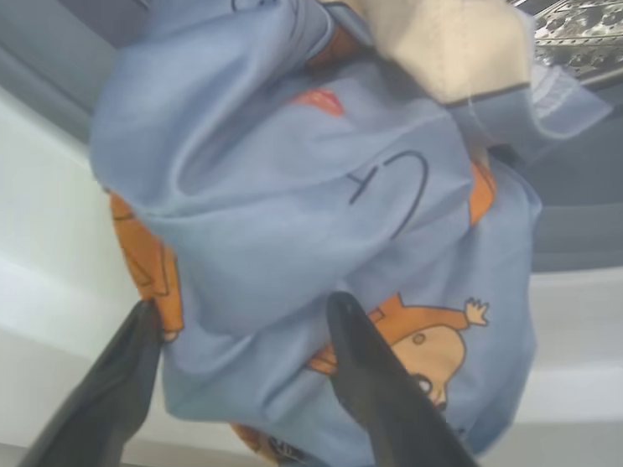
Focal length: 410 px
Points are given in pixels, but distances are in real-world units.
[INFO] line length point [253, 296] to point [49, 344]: 4.1 inches
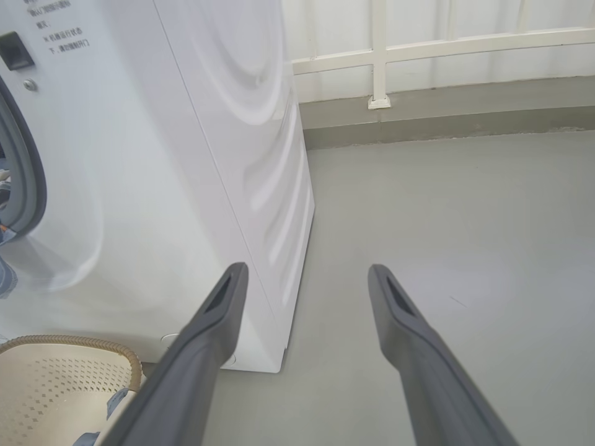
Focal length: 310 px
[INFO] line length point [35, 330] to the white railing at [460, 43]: 46.0 inches
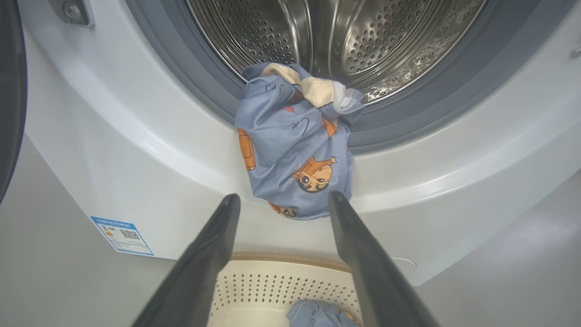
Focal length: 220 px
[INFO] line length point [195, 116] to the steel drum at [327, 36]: 13.1 inches
